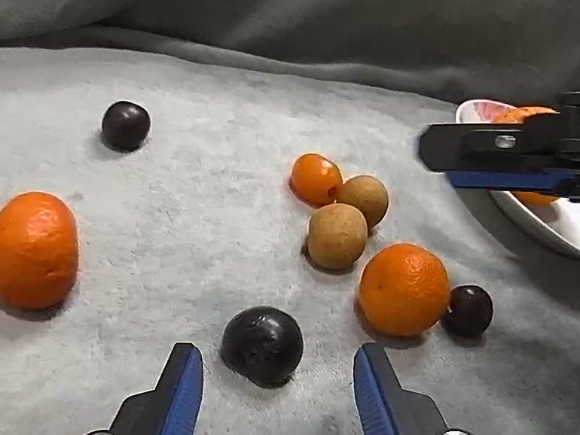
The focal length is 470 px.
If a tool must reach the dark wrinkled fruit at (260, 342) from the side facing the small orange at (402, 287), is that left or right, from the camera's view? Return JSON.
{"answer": "right"}

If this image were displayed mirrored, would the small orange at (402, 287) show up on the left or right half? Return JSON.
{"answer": "left"}

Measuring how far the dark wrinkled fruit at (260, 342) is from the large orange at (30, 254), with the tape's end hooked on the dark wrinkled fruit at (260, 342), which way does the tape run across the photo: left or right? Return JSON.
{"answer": "left"}

